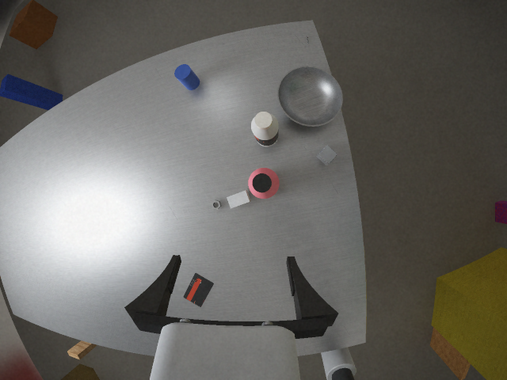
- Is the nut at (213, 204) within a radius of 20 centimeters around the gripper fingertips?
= No.
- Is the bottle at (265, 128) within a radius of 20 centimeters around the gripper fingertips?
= No.
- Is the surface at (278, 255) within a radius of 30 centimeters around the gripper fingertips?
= No.
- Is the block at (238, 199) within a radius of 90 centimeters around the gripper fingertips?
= Yes.
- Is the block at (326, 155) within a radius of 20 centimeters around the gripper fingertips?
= No.
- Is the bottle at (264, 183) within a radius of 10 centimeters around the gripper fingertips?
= No.
